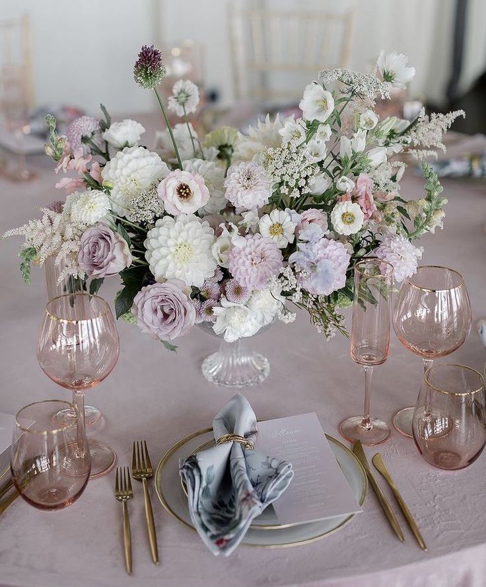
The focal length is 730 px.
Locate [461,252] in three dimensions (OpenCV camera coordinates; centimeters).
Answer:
(52, -10, 172)

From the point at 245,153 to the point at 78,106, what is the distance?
11.9ft

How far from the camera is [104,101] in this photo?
461cm

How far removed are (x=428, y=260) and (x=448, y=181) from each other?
0.51 meters

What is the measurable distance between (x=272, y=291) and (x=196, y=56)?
2.54 metres

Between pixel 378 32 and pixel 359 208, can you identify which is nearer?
pixel 359 208

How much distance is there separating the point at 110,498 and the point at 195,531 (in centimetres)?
15

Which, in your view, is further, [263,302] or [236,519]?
[263,302]

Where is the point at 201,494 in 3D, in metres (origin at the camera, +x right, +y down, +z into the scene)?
(-0.05, 0.25, 0.91)

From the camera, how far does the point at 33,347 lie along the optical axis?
138cm

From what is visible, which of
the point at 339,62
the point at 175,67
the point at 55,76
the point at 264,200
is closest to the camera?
the point at 264,200

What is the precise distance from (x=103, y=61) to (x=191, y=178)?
12.3ft

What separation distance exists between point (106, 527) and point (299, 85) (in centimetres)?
435

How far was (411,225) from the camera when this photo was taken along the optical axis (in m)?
1.83

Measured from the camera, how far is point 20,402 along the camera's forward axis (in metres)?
1.22

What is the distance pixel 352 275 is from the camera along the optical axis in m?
1.13

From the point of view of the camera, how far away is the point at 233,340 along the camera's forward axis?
1114mm

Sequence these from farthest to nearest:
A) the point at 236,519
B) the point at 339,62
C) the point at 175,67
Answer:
the point at 339,62, the point at 175,67, the point at 236,519

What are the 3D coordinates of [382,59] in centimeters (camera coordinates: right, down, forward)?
(22, -36, 112)

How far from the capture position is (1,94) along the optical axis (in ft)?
8.29

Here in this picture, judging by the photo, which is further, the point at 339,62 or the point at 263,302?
the point at 339,62

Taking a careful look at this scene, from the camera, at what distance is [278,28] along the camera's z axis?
15.2 ft

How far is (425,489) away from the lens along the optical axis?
3.25 feet
